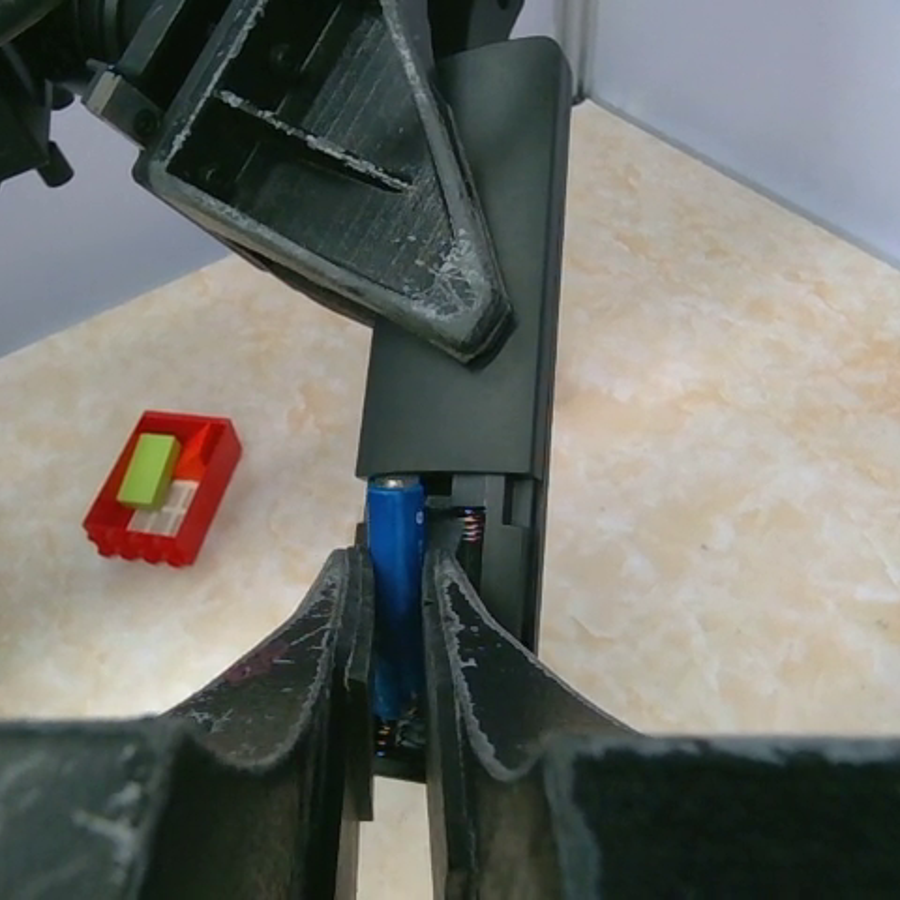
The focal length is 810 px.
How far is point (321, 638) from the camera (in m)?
0.099
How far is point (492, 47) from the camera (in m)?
0.170
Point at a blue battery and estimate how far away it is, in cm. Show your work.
Location: (394, 497)
Opposite edges: (395, 477), (395, 720)
Span in pixels = 720 - 477 = 243 px
Physical span ≈ 4.1 cm
Depth = focal length × physical span / span in pixels = 810 × 4.1 / 243 = 13.7 cm
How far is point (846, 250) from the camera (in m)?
0.646
